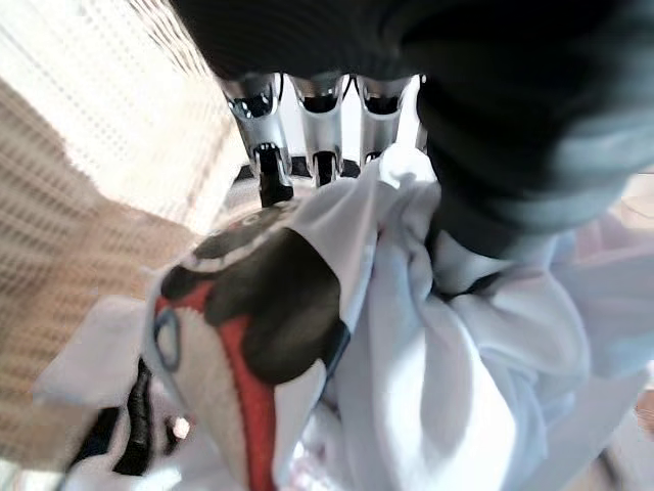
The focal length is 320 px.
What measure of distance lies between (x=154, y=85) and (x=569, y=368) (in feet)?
1.09

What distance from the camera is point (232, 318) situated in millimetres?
83

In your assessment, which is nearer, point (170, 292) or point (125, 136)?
point (170, 292)

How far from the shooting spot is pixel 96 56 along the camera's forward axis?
0.746ft

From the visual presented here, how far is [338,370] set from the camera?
78mm

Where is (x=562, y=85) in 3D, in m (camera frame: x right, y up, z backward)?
(0.031, 0.024, -0.044)

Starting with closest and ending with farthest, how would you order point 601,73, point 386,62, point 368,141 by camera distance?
point 601,73, point 386,62, point 368,141

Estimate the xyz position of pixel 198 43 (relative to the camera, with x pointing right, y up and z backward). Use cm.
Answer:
(-3.1, 5.0, -7.3)

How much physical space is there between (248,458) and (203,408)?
17 millimetres

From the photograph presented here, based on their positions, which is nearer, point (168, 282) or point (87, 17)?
point (168, 282)

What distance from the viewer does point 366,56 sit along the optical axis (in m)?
0.06

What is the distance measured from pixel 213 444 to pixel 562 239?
103mm

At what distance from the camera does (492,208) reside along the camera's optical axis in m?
0.06

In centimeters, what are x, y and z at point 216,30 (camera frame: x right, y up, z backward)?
(-2.5, 4.9, -6.8)

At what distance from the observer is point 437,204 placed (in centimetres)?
7.6

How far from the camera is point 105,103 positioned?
0.24 metres

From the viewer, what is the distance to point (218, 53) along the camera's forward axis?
0.243ft

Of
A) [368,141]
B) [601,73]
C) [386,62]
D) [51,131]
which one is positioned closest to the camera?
[601,73]

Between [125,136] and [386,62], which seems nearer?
[386,62]

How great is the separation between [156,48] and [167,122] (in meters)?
0.06

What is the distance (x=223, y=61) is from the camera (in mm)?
76

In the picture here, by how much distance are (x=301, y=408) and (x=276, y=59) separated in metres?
0.08

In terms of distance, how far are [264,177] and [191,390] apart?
0.09m
